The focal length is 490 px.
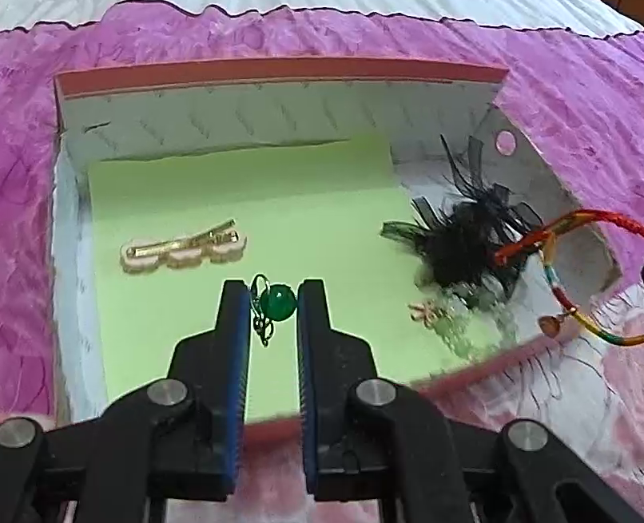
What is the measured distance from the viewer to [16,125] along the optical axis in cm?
26.5

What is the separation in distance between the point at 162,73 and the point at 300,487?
19.8 cm

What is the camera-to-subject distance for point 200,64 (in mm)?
218

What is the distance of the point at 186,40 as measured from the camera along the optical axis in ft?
1.286

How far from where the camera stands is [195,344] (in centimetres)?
9.5

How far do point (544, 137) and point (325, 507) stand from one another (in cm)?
35.2

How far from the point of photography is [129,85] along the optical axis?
0.212 m

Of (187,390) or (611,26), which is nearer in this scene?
(187,390)

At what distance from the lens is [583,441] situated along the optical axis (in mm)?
219

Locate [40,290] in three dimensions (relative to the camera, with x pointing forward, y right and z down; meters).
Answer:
(0.213, -0.136, 0.019)

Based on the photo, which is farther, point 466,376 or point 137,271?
point 137,271

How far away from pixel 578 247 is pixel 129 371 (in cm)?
25.5

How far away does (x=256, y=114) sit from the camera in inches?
10.25

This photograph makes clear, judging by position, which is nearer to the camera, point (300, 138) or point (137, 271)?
point (137, 271)

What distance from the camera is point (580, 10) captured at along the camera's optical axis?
2.657 feet

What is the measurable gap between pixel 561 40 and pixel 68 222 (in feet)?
2.287

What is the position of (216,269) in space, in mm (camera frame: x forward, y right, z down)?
(248, -54, 5)

